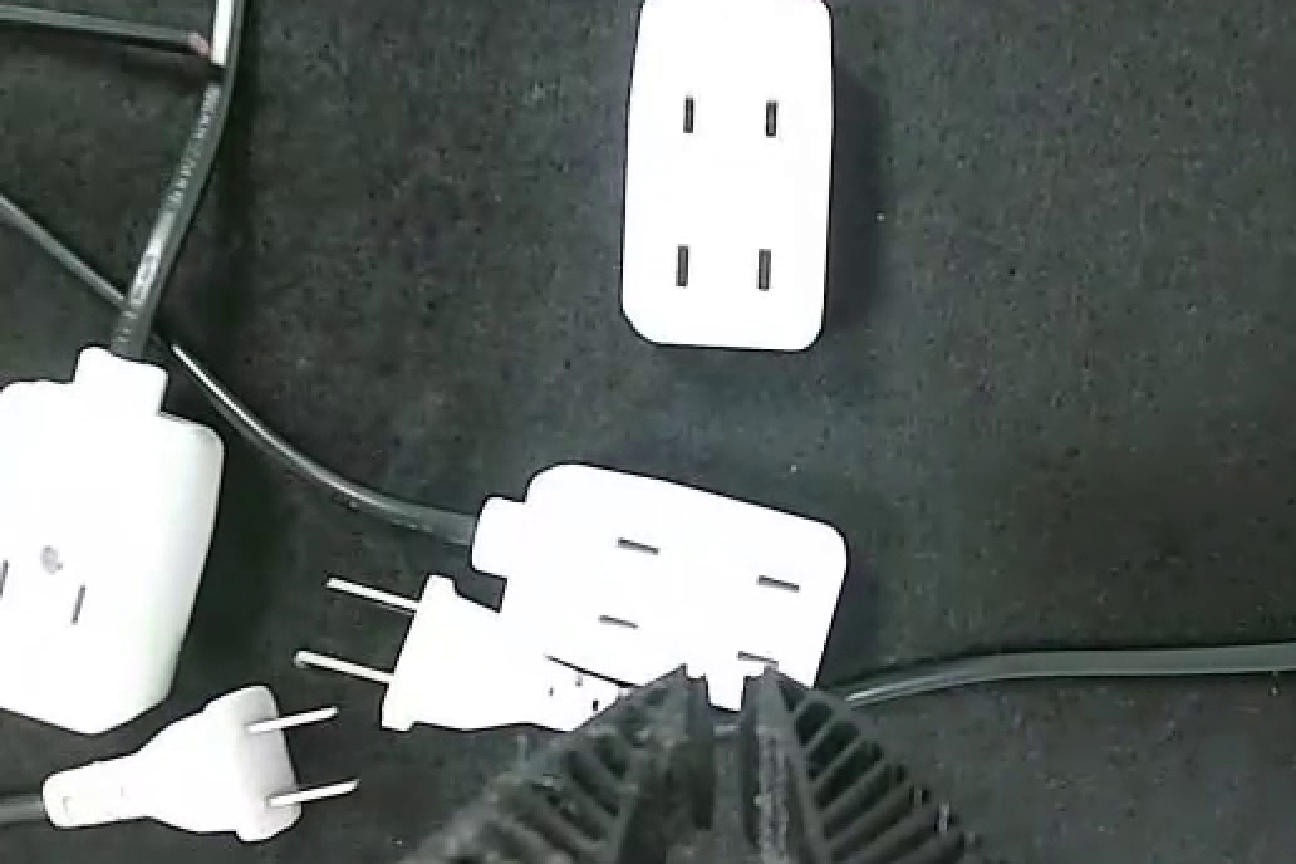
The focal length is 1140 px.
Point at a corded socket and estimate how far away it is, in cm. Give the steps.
Location: (89, 568)
Edges: (111, 352), (111, 727)
Span in the image = 727 - 352 = 375 px
Physical span ≈ 5.7 cm
Distance = focal length * physical span / span in the image = 1140 * 5.7 / 375 = 17.3 cm
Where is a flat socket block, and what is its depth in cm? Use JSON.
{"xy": [674, 583], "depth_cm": 17.1}
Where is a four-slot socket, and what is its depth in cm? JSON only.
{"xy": [727, 169], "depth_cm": 16.4}
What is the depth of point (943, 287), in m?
0.18
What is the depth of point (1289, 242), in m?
0.18
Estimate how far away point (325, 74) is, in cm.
18.2
